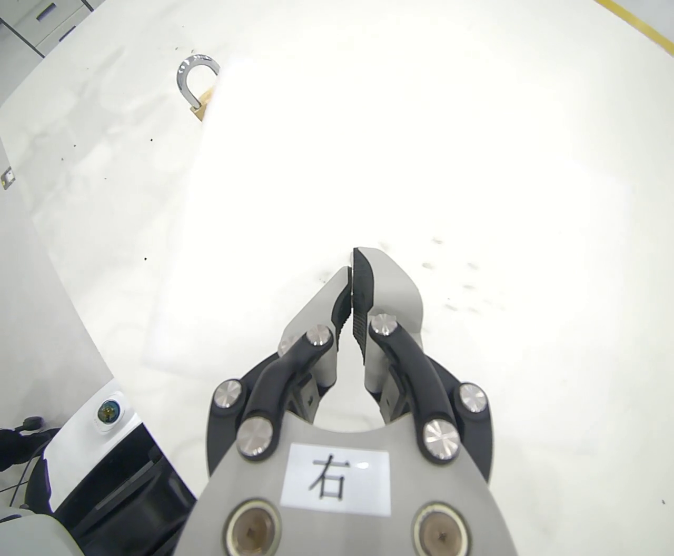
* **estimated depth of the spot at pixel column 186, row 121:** 24.2 cm
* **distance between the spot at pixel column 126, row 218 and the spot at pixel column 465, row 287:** 31.4 cm
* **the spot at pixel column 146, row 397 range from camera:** 20.5 cm
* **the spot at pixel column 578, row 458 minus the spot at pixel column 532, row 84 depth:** -4.5 cm
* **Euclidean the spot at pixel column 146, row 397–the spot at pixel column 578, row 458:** 33.5 cm
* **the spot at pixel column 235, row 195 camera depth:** 22.0 cm
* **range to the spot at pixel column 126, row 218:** 23.5 cm
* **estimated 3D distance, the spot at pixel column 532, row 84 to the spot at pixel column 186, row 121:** 32.0 cm
